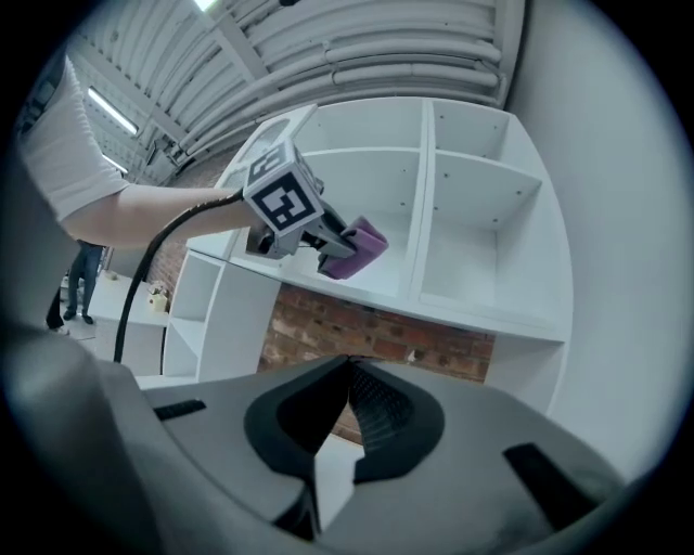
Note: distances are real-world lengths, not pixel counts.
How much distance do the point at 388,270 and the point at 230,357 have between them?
0.54 metres

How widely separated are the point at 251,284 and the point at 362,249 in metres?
0.34

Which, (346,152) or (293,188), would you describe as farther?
(346,152)

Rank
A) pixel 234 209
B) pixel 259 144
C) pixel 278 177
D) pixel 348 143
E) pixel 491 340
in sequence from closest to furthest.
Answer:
1. pixel 278 177
2. pixel 234 209
3. pixel 491 340
4. pixel 259 144
5. pixel 348 143

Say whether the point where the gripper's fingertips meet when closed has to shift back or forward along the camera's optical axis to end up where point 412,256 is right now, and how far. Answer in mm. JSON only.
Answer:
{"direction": "forward", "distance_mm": 127}

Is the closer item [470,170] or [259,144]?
[470,170]

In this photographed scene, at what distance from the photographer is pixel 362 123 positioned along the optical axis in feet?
1.59

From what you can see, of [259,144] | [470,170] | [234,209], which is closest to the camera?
[234,209]

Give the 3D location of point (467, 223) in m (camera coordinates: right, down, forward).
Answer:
(0.377, -0.158, 0.436)

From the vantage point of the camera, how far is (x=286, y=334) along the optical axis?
23.41 inches

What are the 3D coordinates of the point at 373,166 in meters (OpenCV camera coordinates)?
(0.064, -0.265, 0.358)

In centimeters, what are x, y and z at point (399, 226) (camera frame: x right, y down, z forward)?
(16.8, -15.6, 50.7)

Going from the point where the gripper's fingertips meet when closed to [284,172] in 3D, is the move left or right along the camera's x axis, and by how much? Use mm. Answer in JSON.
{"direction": "left", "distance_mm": 52}

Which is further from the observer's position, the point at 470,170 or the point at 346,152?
the point at 346,152

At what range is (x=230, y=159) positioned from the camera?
123.8 centimetres

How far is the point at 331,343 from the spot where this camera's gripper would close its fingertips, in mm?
478

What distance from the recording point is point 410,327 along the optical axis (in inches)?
19.27

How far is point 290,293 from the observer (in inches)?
24.94

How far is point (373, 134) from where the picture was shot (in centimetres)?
52.1

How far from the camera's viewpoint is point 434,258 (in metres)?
0.46

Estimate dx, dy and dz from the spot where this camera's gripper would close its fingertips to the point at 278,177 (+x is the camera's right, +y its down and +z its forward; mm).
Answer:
(-59, -145, 29)

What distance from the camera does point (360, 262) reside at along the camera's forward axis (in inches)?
11.79

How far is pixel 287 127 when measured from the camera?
43.3 cm

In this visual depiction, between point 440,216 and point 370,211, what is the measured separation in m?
0.23

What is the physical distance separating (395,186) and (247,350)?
2.155 ft

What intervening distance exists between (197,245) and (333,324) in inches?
20.28

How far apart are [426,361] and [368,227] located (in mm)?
452
